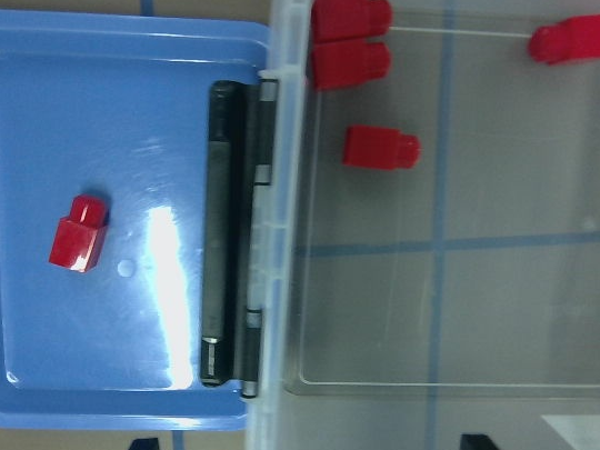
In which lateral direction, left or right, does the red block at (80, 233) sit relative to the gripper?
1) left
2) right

1)

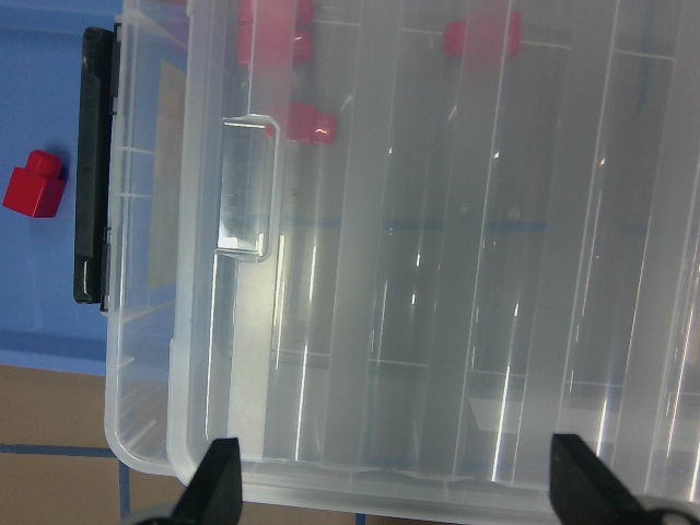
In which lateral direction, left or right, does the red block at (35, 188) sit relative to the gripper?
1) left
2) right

1)

